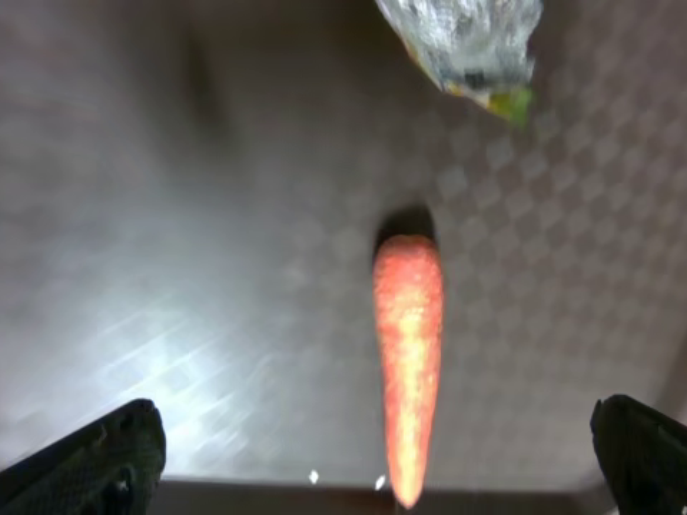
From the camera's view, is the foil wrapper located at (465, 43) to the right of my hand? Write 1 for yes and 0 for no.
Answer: 1
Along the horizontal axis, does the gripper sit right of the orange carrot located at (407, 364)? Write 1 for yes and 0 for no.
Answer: 0
